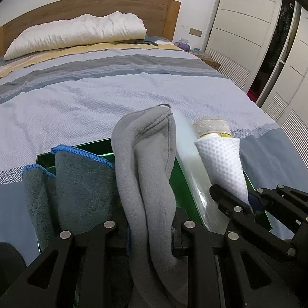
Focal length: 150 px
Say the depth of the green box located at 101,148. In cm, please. Approximately 18cm
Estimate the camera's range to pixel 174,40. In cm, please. Approximately 116cm
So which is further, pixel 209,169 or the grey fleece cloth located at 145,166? Pixel 209,169
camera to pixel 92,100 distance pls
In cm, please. Approximately 28cm
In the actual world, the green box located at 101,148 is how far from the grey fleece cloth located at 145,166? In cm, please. Approximately 10cm
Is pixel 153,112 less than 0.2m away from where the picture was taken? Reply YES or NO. YES
